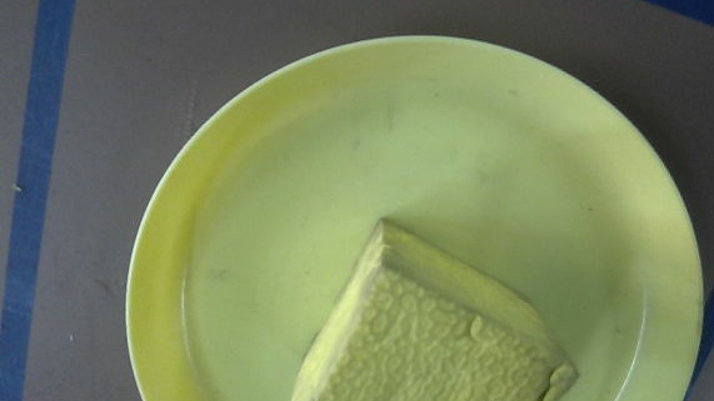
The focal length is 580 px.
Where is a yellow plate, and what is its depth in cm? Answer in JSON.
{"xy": [468, 141], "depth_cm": 18.4}
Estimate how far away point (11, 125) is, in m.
0.181
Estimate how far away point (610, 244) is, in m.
0.194
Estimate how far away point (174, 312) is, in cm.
19.4
